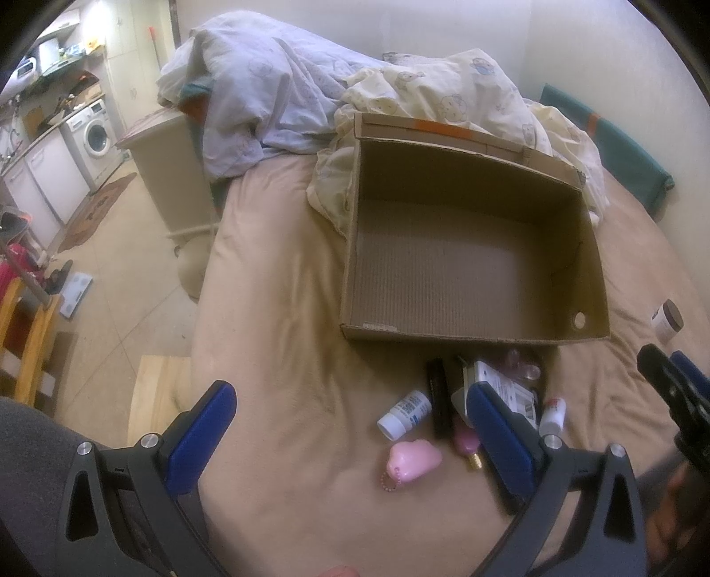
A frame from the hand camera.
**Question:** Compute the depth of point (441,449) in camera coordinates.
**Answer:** 21.8 cm.

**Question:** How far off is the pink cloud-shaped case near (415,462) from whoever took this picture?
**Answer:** 19.6 cm.

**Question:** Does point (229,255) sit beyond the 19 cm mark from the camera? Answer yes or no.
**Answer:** Yes.

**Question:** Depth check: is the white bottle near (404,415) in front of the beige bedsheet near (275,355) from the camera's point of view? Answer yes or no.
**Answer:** Yes.

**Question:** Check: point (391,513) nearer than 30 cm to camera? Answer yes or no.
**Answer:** Yes.

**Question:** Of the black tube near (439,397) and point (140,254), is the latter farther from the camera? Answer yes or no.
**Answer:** Yes.

